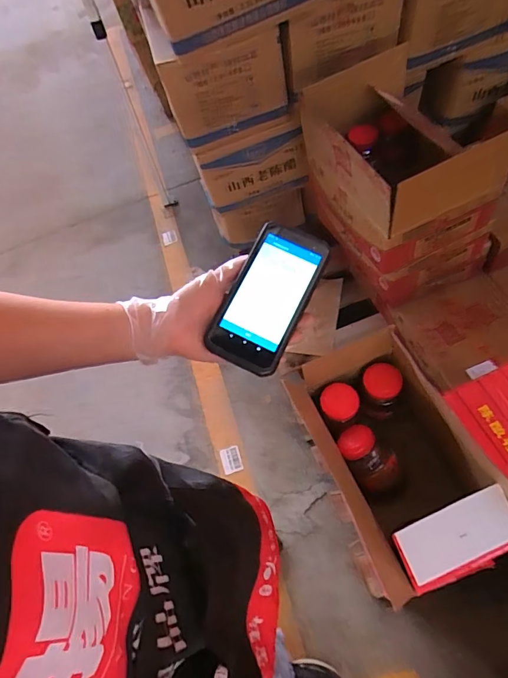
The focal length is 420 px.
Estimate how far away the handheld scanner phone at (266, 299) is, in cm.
43.9
